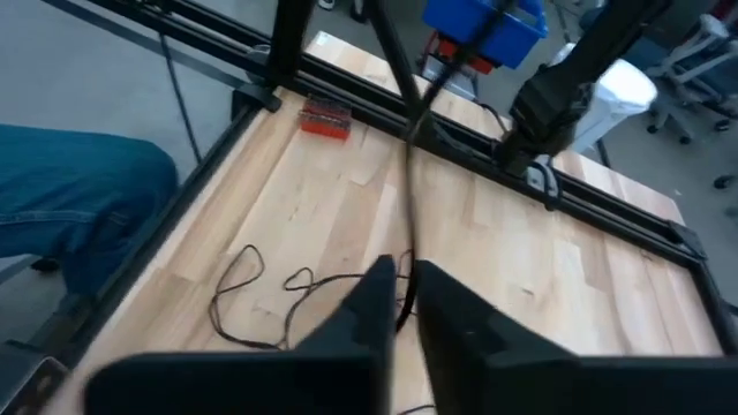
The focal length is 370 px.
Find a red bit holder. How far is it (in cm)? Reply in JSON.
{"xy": [324, 114], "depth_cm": 49.8}
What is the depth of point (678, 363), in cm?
3.6
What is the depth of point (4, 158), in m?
0.435
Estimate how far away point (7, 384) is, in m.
0.212
